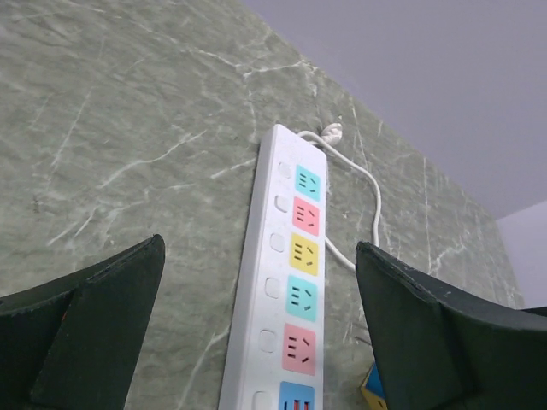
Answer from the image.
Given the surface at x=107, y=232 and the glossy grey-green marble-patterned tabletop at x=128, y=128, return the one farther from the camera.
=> The glossy grey-green marble-patterned tabletop at x=128, y=128, by depth.
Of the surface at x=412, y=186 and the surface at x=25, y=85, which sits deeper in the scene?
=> The surface at x=412, y=186 is the farther one.
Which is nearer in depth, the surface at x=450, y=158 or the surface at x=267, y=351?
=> It looks like the surface at x=267, y=351 is nearer.
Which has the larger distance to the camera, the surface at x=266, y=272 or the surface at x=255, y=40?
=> That would be the surface at x=255, y=40.
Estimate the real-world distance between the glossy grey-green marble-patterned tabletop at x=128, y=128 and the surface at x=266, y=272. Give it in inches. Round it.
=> 7 in
